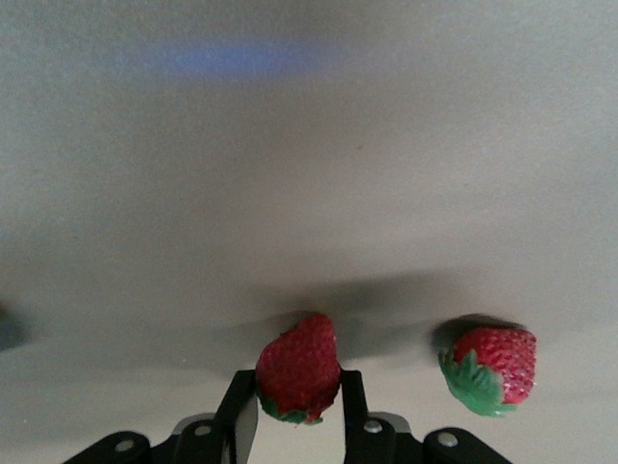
Q: How far away from the viewer does the strawberry at pixel (297, 369) sit?
A: Approximately 142 mm.
Q: How far away from the viewer does the spot at (222, 61) sit?
A: Approximately 103 mm.
Q: How far away from the viewer does the spot at (308, 147) sit?
A: Approximately 117 mm.
Q: How far away from the viewer does the spot at (302, 267) sit?
A: Approximately 142 mm.
Q: How far away from the viewer does the spot at (332, 182) sit?
A: Approximately 123 mm.
Q: How far away from the viewer does the spot at (580, 215) sit?
A: Approximately 130 mm.
